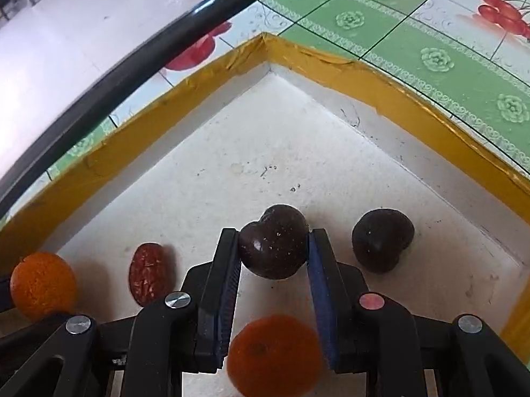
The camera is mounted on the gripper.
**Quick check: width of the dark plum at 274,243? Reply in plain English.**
A grasp on the dark plum at 274,243 requires a jaw opening of about 1.1 inches.

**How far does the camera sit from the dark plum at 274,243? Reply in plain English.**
The camera is separated from the dark plum at 274,243 by 4.5 inches.

